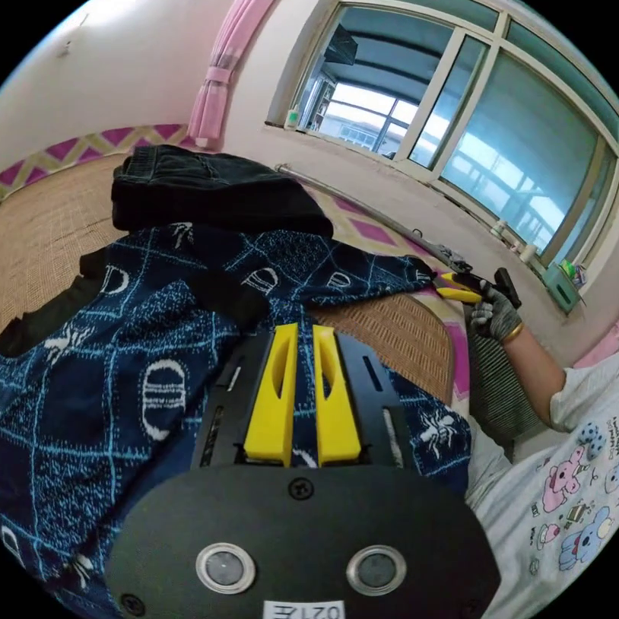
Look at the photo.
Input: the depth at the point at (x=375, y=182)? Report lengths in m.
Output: 0.990 m
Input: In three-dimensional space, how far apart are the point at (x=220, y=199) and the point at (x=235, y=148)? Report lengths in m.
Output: 1.415 m
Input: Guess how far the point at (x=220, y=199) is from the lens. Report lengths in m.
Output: 0.306 m
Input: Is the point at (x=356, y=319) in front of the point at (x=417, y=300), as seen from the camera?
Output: yes
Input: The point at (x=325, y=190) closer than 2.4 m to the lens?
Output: yes
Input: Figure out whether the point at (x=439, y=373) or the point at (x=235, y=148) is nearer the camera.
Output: the point at (x=439, y=373)
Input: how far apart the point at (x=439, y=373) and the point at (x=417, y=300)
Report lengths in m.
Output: 0.198 m
